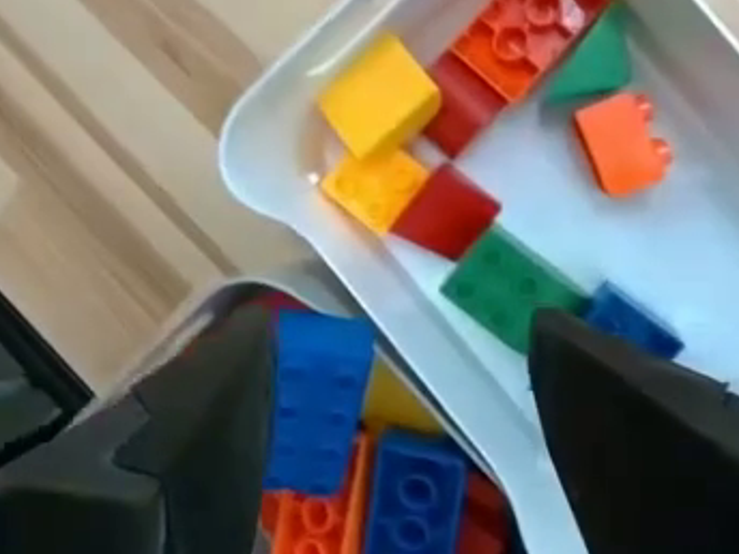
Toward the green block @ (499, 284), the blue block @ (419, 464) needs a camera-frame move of 3.2 centimetres to the right, 6.5 centimetres up and 1.3 centimetres forward.
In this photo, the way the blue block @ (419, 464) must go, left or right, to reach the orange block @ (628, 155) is right.
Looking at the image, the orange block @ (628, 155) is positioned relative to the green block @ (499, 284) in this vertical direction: up.
